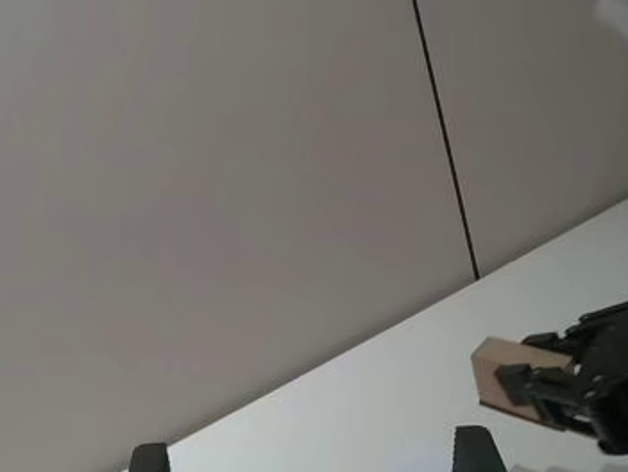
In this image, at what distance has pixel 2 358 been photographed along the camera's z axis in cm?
44.4

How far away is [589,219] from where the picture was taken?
699 millimetres

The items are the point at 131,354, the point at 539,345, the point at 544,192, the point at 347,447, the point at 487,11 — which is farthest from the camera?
the point at 544,192

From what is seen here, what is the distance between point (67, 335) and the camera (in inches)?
18.22

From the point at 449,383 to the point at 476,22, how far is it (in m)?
0.30

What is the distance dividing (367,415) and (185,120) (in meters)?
0.24

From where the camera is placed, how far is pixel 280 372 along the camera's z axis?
550 millimetres

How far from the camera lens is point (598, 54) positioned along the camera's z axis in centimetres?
66.3

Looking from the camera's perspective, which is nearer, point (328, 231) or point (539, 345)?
point (539, 345)

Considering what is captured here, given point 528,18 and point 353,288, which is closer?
point 353,288

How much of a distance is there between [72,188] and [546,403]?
31.1 centimetres

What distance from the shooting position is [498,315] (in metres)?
0.56

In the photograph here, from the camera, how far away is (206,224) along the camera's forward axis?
501mm

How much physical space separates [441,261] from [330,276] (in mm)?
111

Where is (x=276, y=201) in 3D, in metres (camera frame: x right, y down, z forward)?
(-0.028, -0.026, 0.526)

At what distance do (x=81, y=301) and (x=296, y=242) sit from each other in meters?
0.17

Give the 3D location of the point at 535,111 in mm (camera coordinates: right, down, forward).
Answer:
(198, -111, 639)

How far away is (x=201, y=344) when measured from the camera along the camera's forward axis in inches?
20.20

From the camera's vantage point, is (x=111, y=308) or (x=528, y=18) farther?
(x=528, y=18)

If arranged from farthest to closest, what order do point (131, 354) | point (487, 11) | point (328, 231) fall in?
point (487, 11) → point (328, 231) → point (131, 354)

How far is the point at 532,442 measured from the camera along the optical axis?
1.370 feet

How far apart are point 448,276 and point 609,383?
356 mm

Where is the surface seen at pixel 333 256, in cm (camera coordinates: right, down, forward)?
(1.5, 1.6, 55.9)
